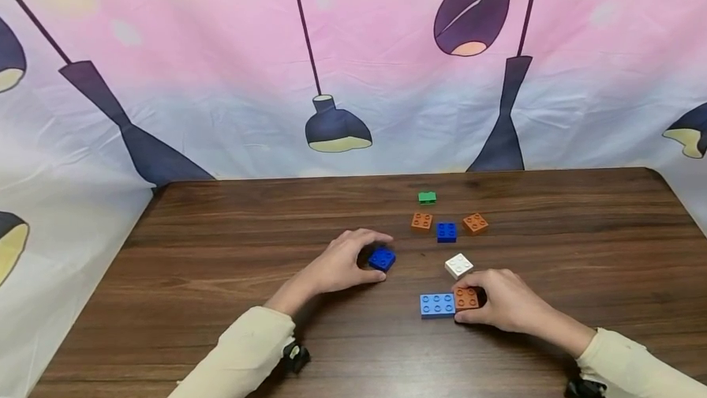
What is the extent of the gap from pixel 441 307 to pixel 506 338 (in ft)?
0.327

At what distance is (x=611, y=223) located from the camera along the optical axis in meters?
0.594

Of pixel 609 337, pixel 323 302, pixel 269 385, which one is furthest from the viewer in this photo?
pixel 323 302

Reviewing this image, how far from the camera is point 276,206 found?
2.408ft

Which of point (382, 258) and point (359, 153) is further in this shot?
point (359, 153)

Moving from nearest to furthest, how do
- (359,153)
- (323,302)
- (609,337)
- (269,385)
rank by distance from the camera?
(609,337)
(269,385)
(323,302)
(359,153)

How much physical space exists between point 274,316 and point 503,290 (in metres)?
0.283

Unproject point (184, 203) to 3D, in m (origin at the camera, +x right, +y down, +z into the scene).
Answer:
(-0.315, 0.007, 0.761)

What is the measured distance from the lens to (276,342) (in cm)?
45.8

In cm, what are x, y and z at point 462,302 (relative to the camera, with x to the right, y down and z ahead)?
(15.3, 16.1, 51.2)

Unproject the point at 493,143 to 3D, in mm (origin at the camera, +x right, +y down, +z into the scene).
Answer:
(252, -112, 638)

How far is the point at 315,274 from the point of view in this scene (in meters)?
0.518

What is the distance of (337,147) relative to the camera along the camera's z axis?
0.674 meters

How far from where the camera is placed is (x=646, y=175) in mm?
652

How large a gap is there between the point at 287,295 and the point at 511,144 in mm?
467

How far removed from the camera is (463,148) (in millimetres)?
655

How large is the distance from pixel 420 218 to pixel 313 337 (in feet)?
0.853

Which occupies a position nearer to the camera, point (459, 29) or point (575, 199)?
point (459, 29)

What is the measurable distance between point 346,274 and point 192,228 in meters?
0.335

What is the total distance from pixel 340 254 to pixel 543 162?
1.458ft

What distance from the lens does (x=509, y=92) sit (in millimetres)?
555

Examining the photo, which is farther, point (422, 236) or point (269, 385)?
point (422, 236)

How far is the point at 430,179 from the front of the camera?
0.743 meters
